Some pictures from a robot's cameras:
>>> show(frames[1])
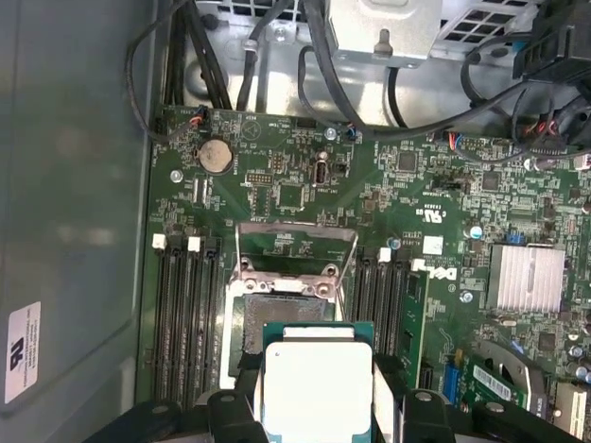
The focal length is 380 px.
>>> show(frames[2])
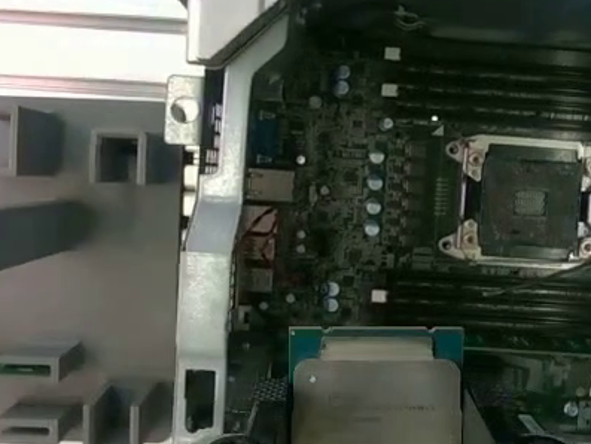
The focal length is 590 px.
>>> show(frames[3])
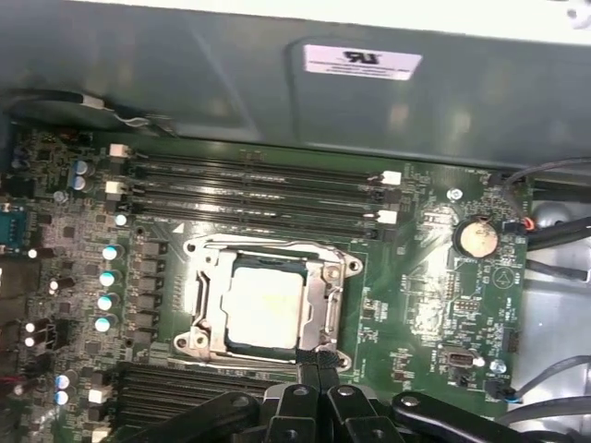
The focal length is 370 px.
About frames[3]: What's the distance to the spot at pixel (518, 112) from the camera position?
120 millimetres
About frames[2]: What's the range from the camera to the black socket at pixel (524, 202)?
335 millimetres
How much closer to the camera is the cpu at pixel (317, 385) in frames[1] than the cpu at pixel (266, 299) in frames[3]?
58 millimetres
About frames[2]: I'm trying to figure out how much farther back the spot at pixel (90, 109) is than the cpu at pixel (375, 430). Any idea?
207 millimetres
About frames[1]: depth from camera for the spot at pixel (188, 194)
237 millimetres
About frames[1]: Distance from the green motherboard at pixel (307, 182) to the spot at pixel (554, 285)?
176 millimetres
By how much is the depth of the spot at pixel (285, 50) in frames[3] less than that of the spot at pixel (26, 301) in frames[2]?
276 millimetres
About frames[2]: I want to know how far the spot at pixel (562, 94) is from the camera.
329 millimetres
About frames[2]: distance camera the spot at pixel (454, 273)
343 millimetres
